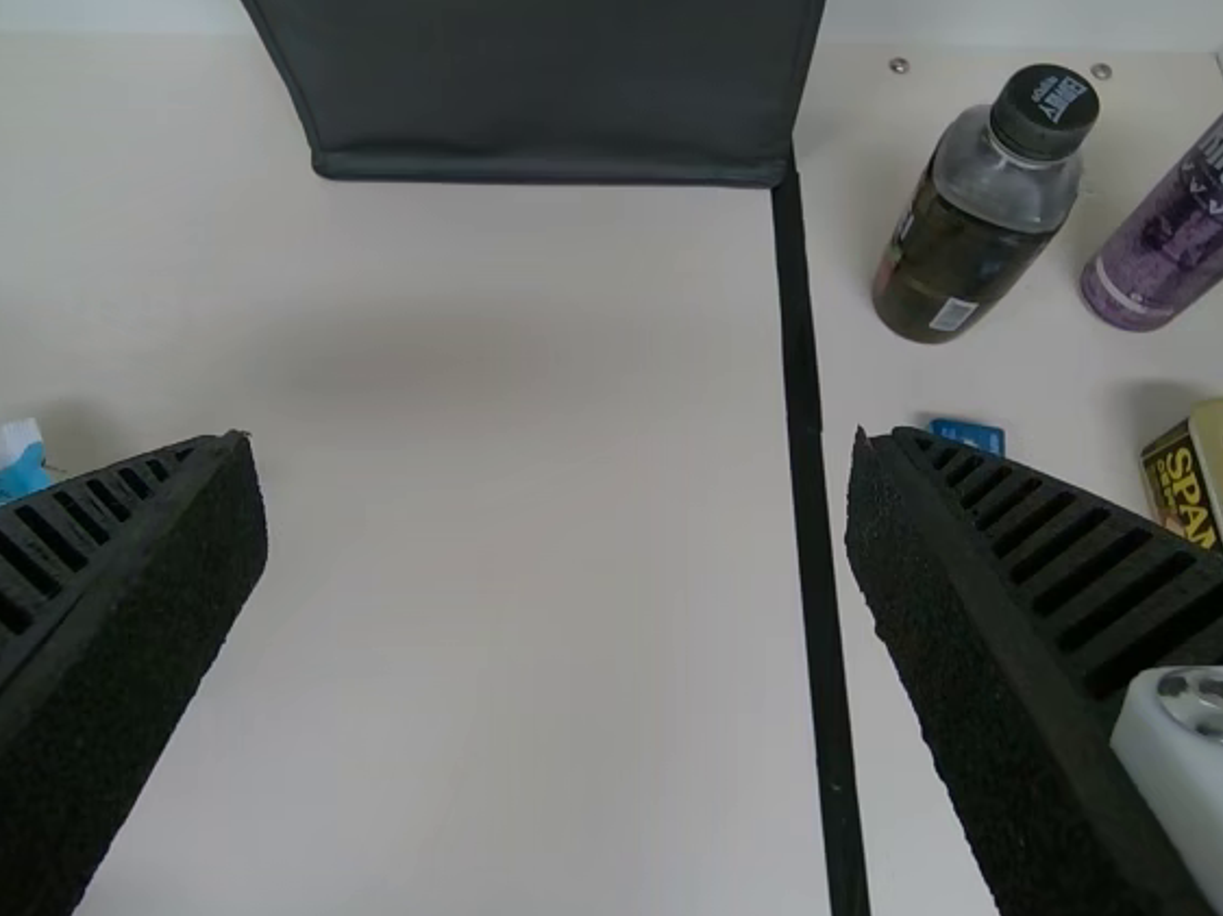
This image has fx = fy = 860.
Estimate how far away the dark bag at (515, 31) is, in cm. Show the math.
Real size ~ 28.9 cm
Edge pixels: (260, 31), (814, 31)
Size in pixels = 814 - 260 = 554 px
Distance from the camera = focal length * real size / size in pixels = 860 * 28.9 / 554 = 44.9 cm
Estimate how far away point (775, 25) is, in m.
0.438
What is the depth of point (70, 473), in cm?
45.8
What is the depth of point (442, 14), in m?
0.432
